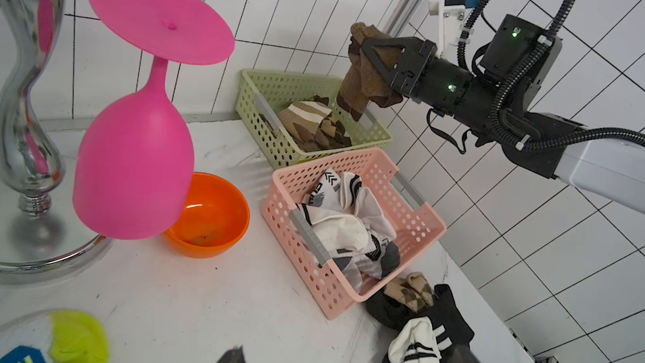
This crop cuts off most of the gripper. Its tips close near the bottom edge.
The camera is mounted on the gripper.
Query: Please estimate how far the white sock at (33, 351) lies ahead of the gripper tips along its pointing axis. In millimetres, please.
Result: 122 millimetres.
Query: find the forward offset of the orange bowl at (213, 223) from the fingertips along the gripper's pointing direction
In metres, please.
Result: Still 0.303 metres.
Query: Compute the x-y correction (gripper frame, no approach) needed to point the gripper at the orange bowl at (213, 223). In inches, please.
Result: Move 6.6 inches to the left and 6.4 inches down.
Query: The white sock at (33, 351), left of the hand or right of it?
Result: Hmm, left.
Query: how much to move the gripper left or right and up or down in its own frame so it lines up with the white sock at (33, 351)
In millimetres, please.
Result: The in-plane displacement from the gripper axis to the white sock at (33, 351) amounts to 260 millimetres to the left and 161 millimetres down.
